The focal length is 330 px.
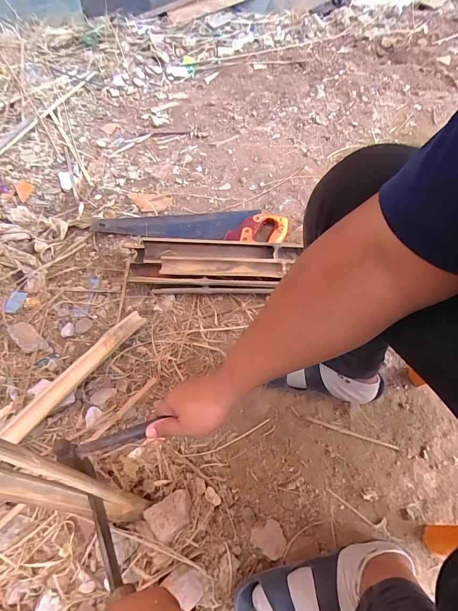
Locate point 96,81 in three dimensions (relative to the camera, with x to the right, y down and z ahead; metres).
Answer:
(-0.586, -0.994, 1.444)

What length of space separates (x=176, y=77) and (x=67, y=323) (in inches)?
51.39

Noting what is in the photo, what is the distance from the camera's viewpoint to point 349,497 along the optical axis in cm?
58.7

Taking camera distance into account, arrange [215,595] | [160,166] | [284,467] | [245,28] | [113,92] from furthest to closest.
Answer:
[245,28] > [113,92] > [160,166] > [284,467] > [215,595]

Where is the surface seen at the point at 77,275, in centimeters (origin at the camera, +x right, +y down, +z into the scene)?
(-38.2, -7.6, 82.3)

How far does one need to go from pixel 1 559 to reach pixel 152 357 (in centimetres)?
39.5

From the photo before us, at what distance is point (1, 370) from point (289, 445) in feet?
1.95

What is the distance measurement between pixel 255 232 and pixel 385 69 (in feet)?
4.29

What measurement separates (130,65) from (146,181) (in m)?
0.87

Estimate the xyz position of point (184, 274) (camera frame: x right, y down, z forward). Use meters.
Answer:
(-0.101, -0.069, 0.734)

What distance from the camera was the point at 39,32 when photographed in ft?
5.31

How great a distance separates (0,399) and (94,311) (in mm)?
243

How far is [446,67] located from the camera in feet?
4.95

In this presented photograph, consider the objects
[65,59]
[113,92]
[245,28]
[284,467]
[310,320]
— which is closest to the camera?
[310,320]

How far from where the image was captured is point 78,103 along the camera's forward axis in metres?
1.34

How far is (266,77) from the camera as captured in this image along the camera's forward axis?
1.48 meters

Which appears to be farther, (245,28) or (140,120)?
(245,28)

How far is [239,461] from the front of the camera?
1.986 ft

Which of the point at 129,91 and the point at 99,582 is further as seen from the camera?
the point at 129,91

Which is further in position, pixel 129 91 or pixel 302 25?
pixel 302 25

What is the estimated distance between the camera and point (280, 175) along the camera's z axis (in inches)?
40.98

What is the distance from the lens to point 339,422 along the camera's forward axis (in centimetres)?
64.6

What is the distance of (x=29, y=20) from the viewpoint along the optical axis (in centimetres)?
164.4
